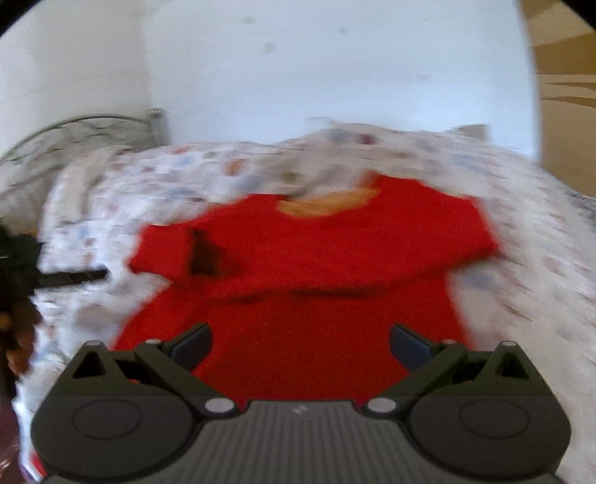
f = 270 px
1. Taking pixel (339, 317) as the reference, how far behind it is pixel (515, 190) in depth?
Approximately 140mm
2. Taking pixel (116, 272) as the reference, how far behind it is pixel (171, 45) in depth?
Approximately 857mm
3. Taking pixel (373, 272) as the reference, how far behind it is pixel (298, 193) in depth?
Approximately 257mm
4. How far does pixel (484, 311) lie from the point of view of this shot?
Approximately 222mm
